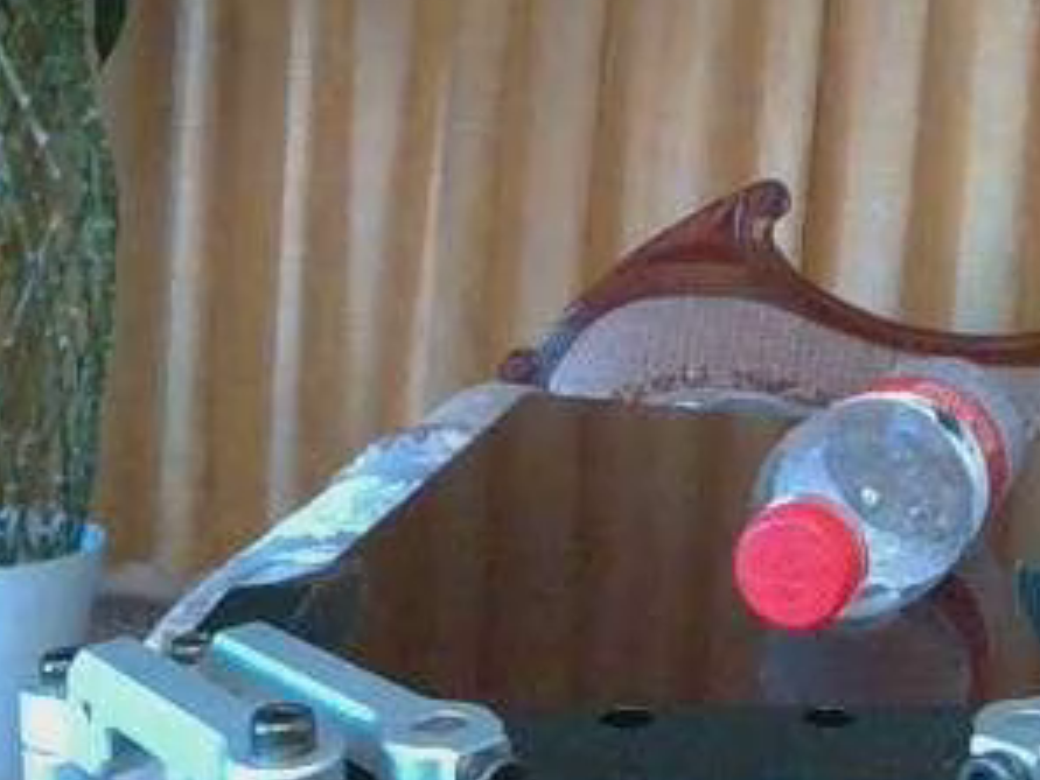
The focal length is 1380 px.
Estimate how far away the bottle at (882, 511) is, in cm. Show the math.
Actual span: about 6.4 cm
Edges: (830, 406), (924, 594)
Span in the image = sqrt((924 - 830)^2 + (594 - 406)^2) = 210 px
Distance from the camera = focal length * actual span / span in the image = 1380 * 6.4 / 210 = 42.1 cm
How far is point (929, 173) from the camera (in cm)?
236.1
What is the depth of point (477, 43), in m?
2.419
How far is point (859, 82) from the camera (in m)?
2.351
